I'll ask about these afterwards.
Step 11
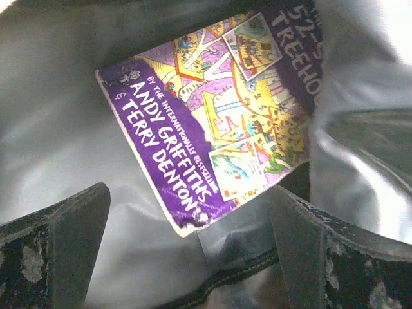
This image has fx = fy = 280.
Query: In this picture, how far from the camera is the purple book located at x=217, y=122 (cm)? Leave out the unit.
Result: 20.1
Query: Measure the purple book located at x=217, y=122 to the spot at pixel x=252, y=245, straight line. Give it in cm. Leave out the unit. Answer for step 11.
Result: 11.2
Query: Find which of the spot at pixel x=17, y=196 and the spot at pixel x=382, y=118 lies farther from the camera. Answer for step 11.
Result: spot at pixel x=17, y=196
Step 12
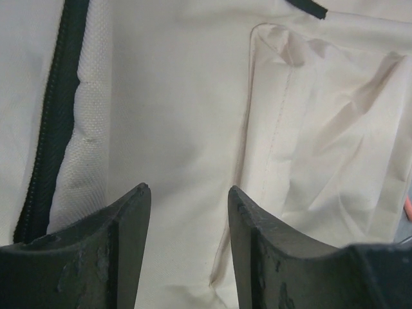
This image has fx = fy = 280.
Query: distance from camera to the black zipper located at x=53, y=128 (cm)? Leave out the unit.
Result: 10.5
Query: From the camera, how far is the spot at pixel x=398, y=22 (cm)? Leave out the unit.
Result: 25.1
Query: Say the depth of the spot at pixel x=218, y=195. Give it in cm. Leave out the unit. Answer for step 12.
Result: 22.3
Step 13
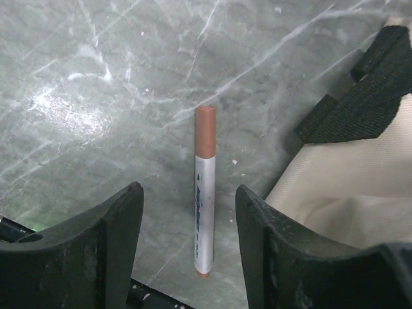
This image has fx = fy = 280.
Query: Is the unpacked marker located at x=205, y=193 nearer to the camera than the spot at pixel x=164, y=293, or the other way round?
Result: unpacked marker located at x=205, y=193
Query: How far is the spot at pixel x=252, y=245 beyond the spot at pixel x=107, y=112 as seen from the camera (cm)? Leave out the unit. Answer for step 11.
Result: 5.0
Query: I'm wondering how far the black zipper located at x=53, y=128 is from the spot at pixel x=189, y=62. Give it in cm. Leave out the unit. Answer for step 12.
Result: 11.3
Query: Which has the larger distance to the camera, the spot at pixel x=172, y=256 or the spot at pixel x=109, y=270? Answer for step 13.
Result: spot at pixel x=172, y=256
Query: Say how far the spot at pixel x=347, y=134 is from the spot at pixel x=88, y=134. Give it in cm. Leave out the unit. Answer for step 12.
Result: 22.8
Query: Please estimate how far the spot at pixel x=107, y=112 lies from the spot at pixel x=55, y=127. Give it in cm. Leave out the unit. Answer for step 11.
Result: 3.5
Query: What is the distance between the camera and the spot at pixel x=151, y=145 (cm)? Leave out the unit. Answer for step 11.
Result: 18.9
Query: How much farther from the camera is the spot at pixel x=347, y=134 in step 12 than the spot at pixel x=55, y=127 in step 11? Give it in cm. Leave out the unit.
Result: 7.7
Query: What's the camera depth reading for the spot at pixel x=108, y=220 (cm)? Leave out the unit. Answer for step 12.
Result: 9.1
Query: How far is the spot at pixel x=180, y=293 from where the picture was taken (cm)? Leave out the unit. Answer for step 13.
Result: 21.5
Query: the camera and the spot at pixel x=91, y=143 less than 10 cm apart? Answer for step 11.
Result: no
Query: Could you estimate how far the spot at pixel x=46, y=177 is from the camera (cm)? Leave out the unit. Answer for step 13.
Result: 17.4
